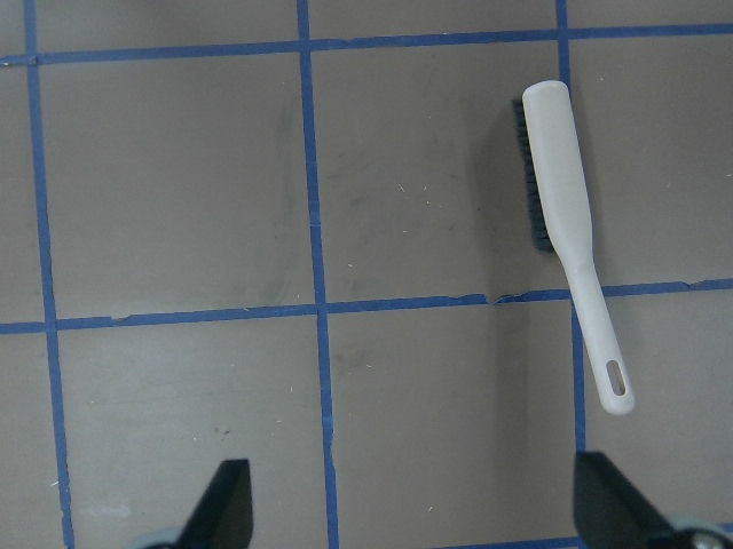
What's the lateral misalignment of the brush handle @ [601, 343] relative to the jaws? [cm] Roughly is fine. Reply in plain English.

Just about 17cm right.

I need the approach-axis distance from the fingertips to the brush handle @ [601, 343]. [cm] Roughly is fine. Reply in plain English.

26cm or so.

